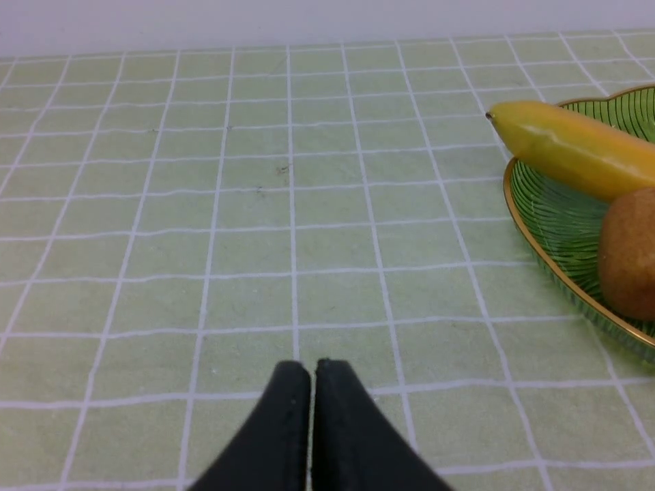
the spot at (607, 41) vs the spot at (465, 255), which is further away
the spot at (607, 41)

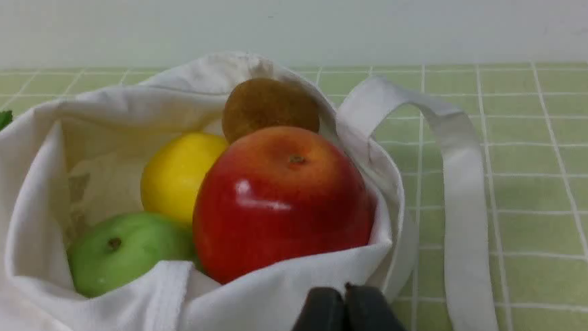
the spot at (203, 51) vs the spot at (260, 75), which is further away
the spot at (203, 51)

